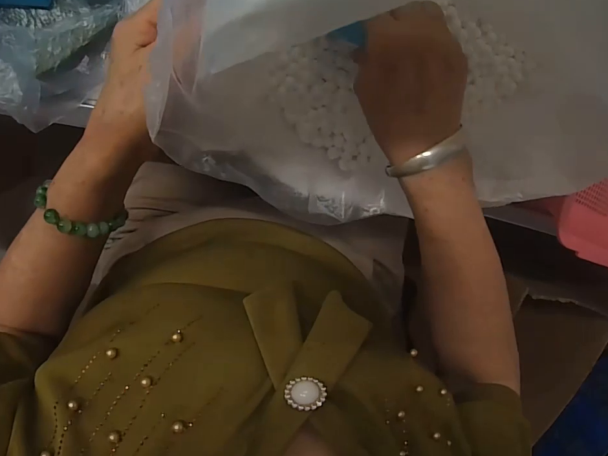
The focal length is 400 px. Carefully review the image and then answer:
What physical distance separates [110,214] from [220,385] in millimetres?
144

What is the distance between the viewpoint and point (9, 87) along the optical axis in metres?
0.204

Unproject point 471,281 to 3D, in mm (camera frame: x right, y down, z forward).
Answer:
(116, 37, 256)

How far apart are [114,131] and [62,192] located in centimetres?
5.8

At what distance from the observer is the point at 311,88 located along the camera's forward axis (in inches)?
12.00

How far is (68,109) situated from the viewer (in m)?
0.248

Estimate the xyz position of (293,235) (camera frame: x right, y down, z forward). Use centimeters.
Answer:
(-0.9, 0.7, 35.2)

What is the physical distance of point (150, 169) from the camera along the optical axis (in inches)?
15.38

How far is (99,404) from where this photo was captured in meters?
0.164

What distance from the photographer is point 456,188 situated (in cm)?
23.4

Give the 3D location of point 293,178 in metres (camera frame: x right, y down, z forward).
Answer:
(-0.008, -0.038, 0.301)

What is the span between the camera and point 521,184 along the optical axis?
29.2cm

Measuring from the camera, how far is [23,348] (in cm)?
21.0

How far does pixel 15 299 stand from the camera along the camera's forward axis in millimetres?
225
